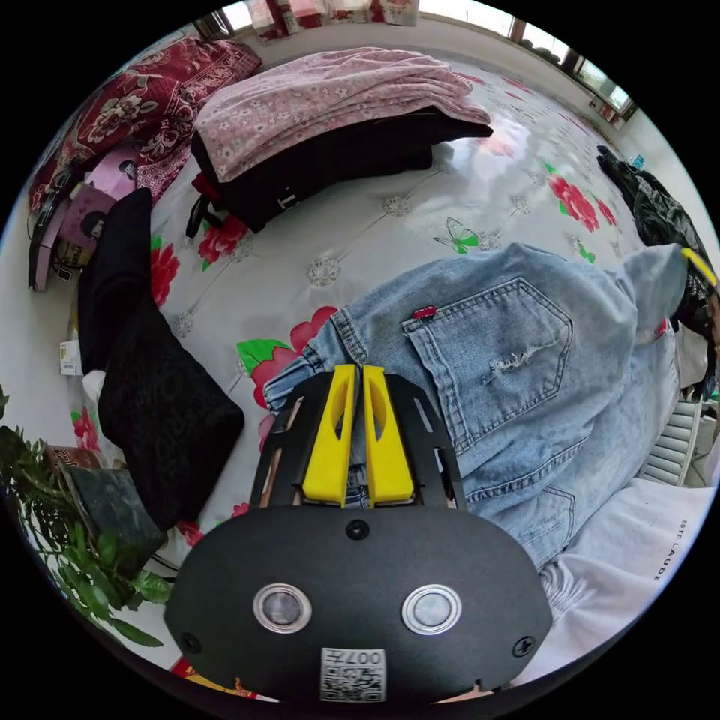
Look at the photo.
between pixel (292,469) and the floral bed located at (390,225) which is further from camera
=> the floral bed located at (390,225)
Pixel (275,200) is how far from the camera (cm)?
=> roughly 17.3cm
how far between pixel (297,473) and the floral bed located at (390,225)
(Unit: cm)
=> roughly 24.8cm
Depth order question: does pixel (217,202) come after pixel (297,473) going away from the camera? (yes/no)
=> yes
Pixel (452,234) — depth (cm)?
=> roughly 20.3cm
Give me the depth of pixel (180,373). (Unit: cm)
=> roughly 17.2cm
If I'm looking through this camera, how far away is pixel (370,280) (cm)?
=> roughly 20.5cm
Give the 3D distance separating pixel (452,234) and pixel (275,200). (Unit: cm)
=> roughly 20.2cm
